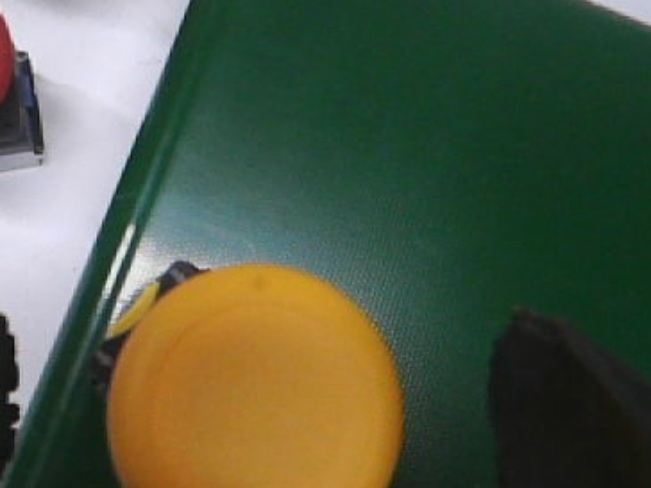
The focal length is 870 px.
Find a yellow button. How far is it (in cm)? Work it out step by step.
Pixel: (254, 408)
Endpoints: (108, 418), (403, 418)
Span in pixels = 403 − 108 = 295 px
Physical span ≈ 4.2 cm
Depth = focal length × physical span ÷ span in pixels = 870 × 4.2 ÷ 295 = 12.4 cm
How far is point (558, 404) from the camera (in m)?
0.103
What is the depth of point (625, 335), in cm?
19.9
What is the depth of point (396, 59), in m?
0.201
